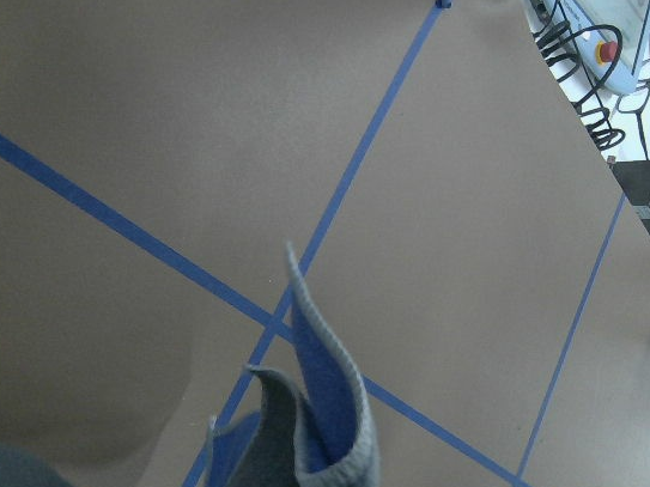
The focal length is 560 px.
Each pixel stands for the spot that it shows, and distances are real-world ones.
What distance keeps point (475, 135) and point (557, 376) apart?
0.320m

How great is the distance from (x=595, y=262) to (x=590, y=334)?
0.092 metres

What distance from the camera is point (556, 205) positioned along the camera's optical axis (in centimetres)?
64.5

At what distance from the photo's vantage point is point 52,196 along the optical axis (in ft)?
1.021

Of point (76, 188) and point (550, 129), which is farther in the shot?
point (550, 129)

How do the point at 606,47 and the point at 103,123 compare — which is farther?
the point at 606,47

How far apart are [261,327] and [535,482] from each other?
0.443 meters

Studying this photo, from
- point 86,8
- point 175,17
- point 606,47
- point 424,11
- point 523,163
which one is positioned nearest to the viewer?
point 86,8

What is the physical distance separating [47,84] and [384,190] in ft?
0.880

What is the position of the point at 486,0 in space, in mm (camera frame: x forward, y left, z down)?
(545, -155, -233)

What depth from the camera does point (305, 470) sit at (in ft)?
0.482

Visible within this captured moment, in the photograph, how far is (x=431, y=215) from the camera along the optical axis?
513mm

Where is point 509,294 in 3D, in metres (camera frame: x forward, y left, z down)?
(0.597, -0.196, 0.055)

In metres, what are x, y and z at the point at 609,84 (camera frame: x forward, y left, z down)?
(0.870, -0.435, -0.243)

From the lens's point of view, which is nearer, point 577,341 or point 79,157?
point 79,157

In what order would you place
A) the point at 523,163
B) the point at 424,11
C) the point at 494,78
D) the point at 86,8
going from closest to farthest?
the point at 86,8 < the point at 424,11 < the point at 494,78 < the point at 523,163

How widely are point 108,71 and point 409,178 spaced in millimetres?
265

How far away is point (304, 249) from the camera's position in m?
0.425

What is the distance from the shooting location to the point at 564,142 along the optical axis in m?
0.649

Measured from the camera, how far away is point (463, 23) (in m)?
0.527

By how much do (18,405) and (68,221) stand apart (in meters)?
0.107

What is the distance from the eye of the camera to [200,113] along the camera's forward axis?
36.6 centimetres

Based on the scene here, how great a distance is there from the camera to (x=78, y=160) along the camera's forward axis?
1.047 feet
